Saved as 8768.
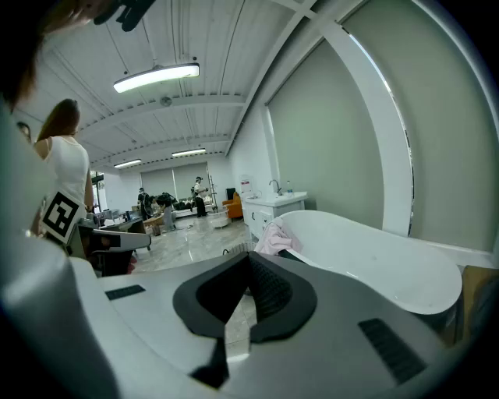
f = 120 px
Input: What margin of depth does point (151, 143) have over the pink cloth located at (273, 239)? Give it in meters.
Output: 2.23 m
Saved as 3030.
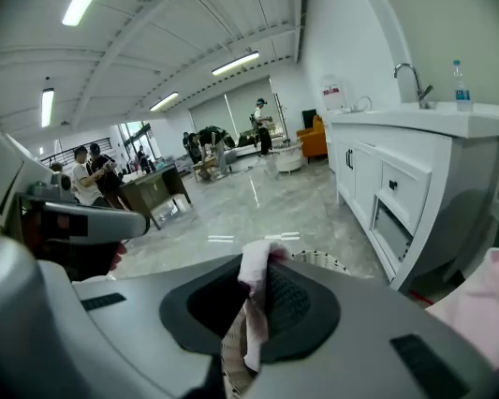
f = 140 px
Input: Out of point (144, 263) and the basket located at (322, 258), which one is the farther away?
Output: point (144, 263)
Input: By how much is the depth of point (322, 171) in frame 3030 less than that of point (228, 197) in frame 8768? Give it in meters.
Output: 3.18 m
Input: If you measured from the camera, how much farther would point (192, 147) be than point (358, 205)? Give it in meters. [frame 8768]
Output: 3.23 m
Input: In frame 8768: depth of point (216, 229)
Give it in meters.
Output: 3.02 m
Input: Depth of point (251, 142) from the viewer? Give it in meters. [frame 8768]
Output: 2.58 m
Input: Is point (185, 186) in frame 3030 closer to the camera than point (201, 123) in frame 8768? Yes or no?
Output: no
